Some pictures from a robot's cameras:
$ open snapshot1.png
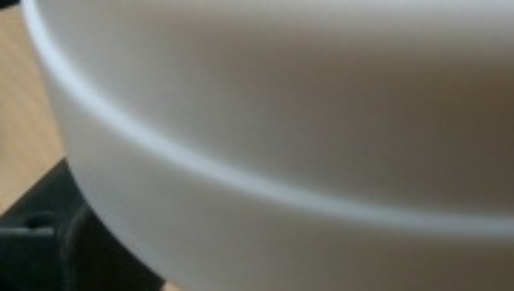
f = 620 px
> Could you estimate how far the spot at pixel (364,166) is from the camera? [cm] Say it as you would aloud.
Four centimetres.
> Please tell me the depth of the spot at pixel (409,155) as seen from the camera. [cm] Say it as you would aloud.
Four centimetres.
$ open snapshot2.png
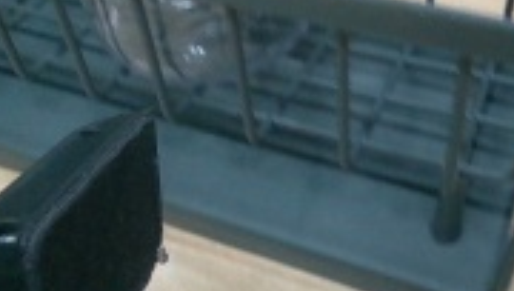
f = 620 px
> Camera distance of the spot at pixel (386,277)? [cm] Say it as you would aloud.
Eighteen centimetres.
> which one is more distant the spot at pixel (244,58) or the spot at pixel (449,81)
The spot at pixel (449,81).
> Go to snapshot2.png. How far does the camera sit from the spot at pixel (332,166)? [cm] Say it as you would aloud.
Twenty centimetres.
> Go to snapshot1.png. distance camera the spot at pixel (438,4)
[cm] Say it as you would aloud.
Four centimetres.
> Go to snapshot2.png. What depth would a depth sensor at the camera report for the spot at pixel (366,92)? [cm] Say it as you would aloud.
Twenty-one centimetres.
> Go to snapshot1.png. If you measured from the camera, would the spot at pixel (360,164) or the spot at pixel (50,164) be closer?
The spot at pixel (360,164).
